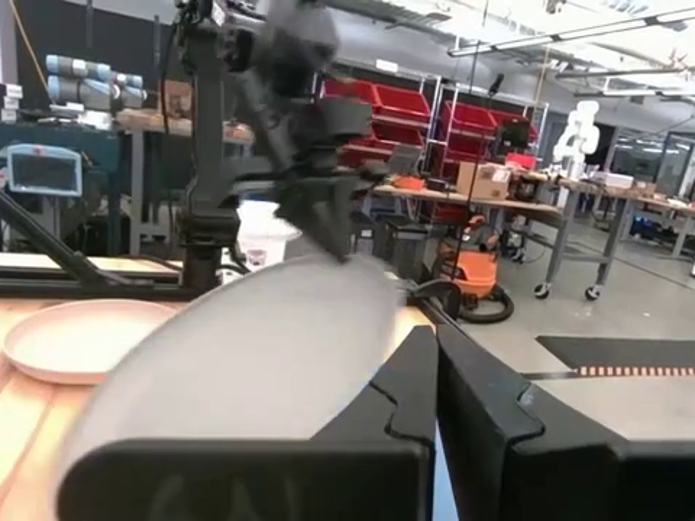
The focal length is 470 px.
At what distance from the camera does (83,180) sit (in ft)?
8.380

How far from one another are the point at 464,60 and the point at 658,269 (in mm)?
3323

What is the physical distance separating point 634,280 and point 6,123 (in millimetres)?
5299

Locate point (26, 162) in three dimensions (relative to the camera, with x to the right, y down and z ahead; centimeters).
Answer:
(-154.2, -47.2, 238.5)

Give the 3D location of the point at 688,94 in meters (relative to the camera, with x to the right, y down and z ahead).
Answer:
(3.991, -1.946, 5.153)

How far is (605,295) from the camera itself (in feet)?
13.319

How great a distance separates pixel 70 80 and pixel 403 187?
1998 millimetres

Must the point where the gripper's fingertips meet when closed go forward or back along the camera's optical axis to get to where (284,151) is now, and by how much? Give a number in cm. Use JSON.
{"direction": "forward", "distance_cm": 32.1}

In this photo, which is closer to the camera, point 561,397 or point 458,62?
point 561,397

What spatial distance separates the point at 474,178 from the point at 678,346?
73.98 inches

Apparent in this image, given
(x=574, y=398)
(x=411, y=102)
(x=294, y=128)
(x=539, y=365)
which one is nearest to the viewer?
(x=294, y=128)

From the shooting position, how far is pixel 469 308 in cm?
326.4

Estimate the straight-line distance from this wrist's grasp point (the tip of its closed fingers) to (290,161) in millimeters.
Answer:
343

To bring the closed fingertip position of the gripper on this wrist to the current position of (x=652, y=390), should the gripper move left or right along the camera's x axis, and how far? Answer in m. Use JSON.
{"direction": "right", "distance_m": 1.705}

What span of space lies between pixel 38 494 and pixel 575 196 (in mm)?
3798

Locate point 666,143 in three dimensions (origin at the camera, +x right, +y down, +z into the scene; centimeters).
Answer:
(375.1, -137.3, 519.5)

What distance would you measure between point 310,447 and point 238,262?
0.758m

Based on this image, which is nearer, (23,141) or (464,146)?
(23,141)

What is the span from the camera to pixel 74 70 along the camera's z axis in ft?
8.049

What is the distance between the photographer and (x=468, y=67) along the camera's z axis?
5.285 metres

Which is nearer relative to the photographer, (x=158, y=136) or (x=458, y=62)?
(x=158, y=136)

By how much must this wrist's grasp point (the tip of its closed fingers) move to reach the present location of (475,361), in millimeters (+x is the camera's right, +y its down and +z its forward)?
(4, -1, -25)

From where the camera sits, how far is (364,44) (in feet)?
16.651

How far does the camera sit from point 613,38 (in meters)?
4.822

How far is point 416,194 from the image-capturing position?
126.43 inches

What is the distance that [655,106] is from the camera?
208.36 inches

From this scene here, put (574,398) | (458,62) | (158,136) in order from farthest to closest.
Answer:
(458,62), (158,136), (574,398)
